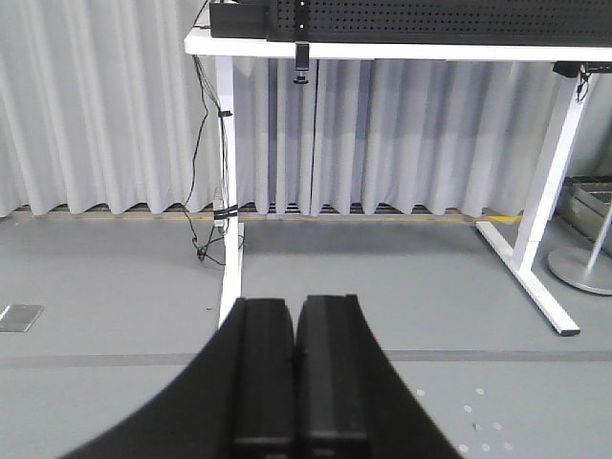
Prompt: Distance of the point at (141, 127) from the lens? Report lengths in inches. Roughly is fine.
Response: 72 inches

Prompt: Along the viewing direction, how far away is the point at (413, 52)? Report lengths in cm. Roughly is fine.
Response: 106 centimetres

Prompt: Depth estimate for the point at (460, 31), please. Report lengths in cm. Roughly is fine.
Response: 108 centimetres

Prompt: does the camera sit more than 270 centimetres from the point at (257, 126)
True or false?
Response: false

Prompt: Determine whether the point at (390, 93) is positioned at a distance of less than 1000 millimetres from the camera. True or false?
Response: false

